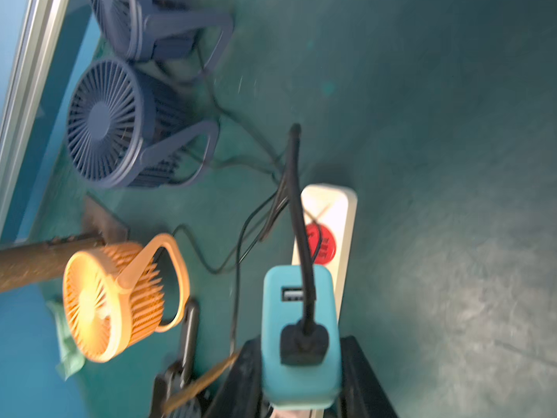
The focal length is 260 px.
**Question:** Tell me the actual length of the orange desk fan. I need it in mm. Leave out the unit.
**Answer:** 175

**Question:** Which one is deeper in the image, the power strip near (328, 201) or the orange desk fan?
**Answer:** orange desk fan

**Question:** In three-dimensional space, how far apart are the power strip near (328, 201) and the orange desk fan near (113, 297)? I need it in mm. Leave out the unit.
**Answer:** 275

